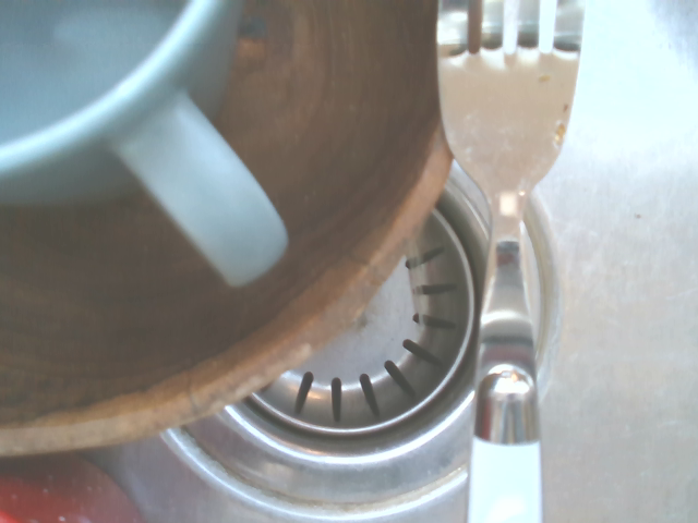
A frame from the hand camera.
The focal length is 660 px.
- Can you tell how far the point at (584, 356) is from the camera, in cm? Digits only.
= 19.4
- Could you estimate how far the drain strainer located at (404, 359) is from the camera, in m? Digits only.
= 0.199
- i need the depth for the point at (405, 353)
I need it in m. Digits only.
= 0.199
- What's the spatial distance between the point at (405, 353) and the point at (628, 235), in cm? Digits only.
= 7.4
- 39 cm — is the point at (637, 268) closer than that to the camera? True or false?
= True
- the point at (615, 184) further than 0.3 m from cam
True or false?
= False
